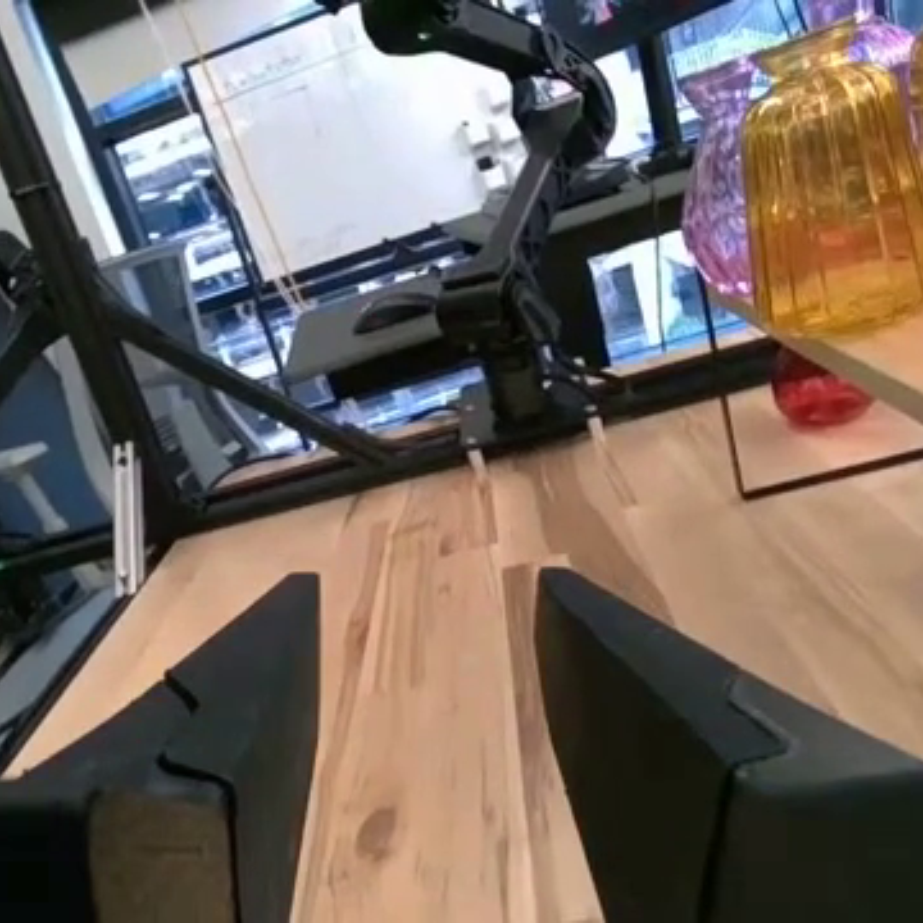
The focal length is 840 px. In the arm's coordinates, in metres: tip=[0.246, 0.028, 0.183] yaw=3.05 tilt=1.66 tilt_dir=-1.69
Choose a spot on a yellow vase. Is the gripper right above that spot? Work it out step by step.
Yellow vase: pixel (844, 255)
Where the gripper would land: below the image
Error right in the image ≈ 0.172 m
Error up in the image ≈ 0.212 m
Image right, in the arm's axes = (cos(yaw), sin(yaw)) = (cos(3.05), sin(3.05)) = (-0.996, 0.091)
Image up, in the arm's axes = (-sin(yaw), cos(yaw)) = (-0.091, -0.996)
Move = error right · image right + error up · image up = 0.172 · (-0.996, 0.091) + 0.212 · (-0.091, -0.996) = (-0.191, -0.196) m
New position = tip + move = (0.246, 0.028) + (-0.191, -0.196) = (0.055, -0.168) m
Length of the move = √((-0.191)² + (-0.196)²) = 0.274 m
Lined up (within 0.02 m)? 0.274 ≥ 0.02, so no
